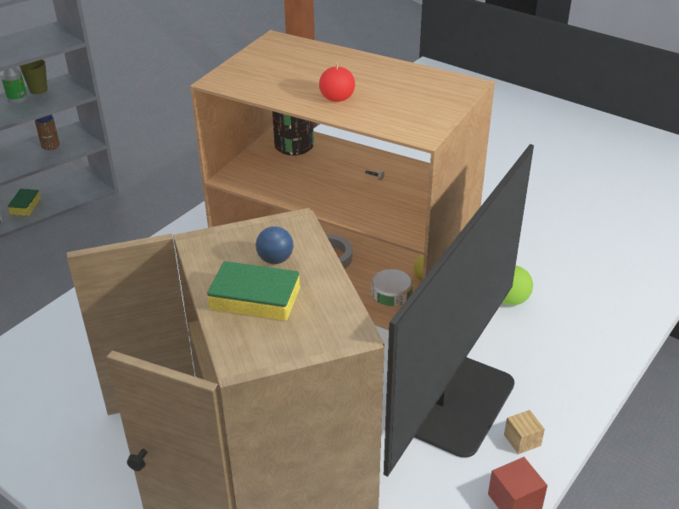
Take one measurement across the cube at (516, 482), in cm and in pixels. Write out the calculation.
Actual size: about 8.6 cm
Endpoints: (490, 482), (545, 482)
Size in pixels = 545 - 490 = 55 px
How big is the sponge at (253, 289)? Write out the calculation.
Actual size: about 12.0 cm
Endpoints: (212, 284), (296, 296)
Size in pixels = sqrt((296 - 212)^2 + (296 - 284)^2) = 85 px
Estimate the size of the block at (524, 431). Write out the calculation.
Actual size: about 6.5 cm
Endpoints: (506, 438), (541, 425)
Size in pixels = sqrt((541 - 506)^2 + (438 - 425)^2) = 37 px
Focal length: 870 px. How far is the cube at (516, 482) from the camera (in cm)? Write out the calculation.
Distance from the camera = focal length * actual size / size in pixels = 870 * 8.6 / 55 = 136.0 cm
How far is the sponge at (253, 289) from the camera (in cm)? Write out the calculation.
Distance from the camera = focal length * actual size / size in pixels = 870 * 12.0 / 85 = 122.8 cm
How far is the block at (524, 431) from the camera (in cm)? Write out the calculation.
Distance from the camera = focal length * actual size / size in pixels = 870 * 6.5 / 37 = 152.8 cm
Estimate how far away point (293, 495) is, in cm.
129.6
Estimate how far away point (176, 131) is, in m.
3.64
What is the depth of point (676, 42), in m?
3.53
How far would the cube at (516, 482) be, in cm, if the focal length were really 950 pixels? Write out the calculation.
Distance from the camera = focal length * actual size / size in pixels = 950 * 8.6 / 55 = 148.5 cm
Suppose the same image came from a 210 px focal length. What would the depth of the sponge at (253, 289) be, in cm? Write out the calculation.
Distance from the camera = focal length * actual size / size in pixels = 210 * 12.0 / 85 = 29.6 cm
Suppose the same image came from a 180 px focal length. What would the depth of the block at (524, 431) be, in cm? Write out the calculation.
Distance from the camera = focal length * actual size / size in pixels = 180 * 6.5 / 37 = 31.6 cm
